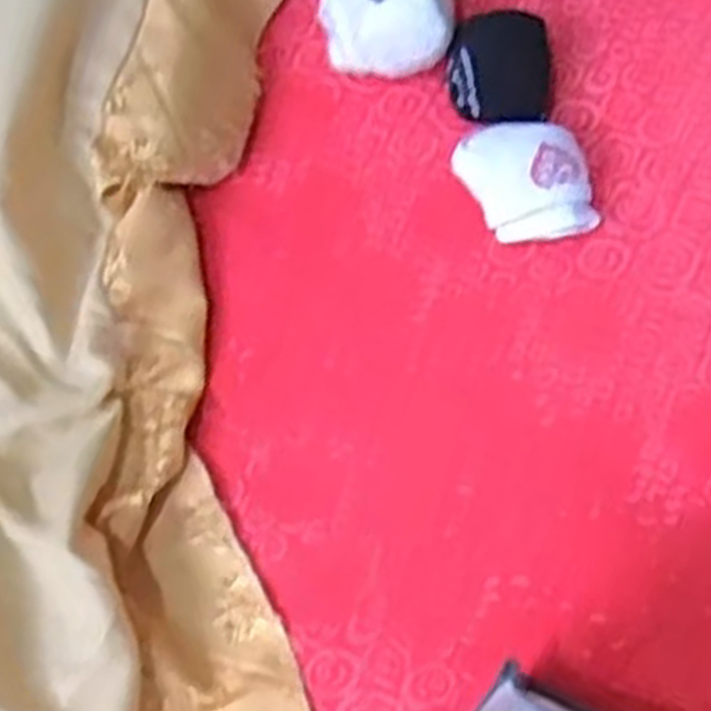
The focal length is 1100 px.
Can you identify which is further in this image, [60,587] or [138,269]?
[138,269]

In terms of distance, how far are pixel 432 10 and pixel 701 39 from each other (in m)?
0.162

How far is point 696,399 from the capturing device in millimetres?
559

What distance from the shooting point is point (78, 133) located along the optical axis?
2.015 feet

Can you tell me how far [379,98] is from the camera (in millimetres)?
652

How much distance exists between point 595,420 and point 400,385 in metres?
0.106

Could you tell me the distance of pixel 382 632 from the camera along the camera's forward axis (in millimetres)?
557

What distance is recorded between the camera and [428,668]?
547 mm

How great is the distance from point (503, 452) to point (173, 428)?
17.4cm

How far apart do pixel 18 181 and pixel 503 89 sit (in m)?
0.259

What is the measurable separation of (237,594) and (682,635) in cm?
22.7

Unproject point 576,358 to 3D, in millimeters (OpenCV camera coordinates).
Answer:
(118, 2, 581)

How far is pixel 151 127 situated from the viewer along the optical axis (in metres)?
0.609

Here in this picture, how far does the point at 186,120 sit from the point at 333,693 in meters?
0.314

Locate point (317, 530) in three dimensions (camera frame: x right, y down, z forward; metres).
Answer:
(-0.019, 0.091, 0.576)

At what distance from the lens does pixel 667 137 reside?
618mm

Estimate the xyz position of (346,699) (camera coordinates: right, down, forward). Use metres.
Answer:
(-0.004, 0.172, 0.548)

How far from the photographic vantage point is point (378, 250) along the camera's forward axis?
0.625m

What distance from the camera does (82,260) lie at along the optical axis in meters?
0.621

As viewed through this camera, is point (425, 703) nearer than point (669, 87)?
Yes

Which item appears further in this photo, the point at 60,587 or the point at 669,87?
the point at 669,87
